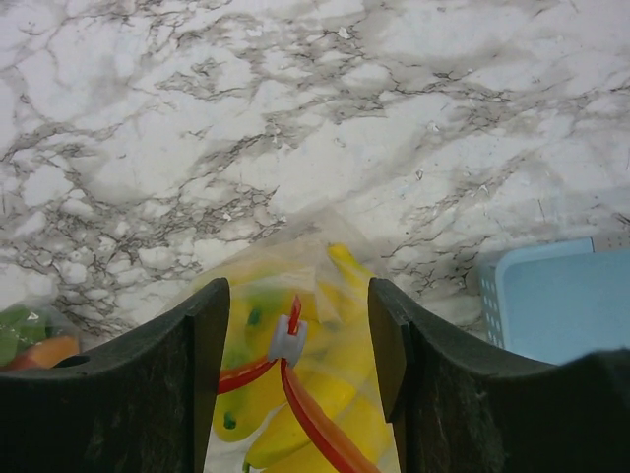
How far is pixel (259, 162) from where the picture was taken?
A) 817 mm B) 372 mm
B

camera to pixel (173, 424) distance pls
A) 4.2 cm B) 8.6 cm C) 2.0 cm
B

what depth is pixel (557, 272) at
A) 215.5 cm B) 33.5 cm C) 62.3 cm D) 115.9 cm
B

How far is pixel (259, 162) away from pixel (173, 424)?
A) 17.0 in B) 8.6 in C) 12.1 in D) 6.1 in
C

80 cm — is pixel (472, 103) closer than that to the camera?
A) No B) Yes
B

